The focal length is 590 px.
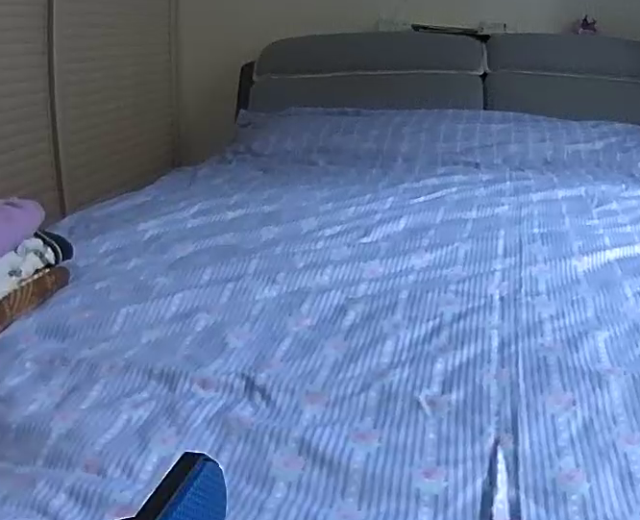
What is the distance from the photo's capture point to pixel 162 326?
24.84 inches

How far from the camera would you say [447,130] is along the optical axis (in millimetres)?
1705

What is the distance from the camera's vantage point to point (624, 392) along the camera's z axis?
44.2cm

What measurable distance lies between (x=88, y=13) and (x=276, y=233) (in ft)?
5.09

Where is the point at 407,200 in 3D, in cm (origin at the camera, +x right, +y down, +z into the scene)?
(15.6, -10.7, 104.7)

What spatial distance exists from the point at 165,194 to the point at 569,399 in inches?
40.92

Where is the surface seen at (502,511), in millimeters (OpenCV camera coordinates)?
(114, 165, 347)

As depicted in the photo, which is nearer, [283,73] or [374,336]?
[374,336]

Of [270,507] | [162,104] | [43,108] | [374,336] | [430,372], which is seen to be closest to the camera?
[270,507]

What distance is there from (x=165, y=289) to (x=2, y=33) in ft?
4.44

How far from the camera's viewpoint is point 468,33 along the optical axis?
2161 mm

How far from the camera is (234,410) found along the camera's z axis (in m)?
0.48

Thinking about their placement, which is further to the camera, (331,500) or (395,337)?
(395,337)

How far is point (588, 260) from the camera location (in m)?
0.71

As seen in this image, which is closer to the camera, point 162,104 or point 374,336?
point 374,336

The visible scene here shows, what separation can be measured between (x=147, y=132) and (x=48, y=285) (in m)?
1.82

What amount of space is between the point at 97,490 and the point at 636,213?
93.4 centimetres

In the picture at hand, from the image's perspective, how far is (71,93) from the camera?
6.256 feet

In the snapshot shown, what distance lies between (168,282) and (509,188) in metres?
0.69

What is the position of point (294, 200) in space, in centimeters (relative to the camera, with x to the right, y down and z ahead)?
(-4.8, -10.9, 108.3)

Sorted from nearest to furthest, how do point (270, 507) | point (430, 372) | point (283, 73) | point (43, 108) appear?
point (270, 507) → point (430, 372) → point (43, 108) → point (283, 73)

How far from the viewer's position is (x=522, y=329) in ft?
1.84

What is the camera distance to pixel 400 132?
5.657 feet
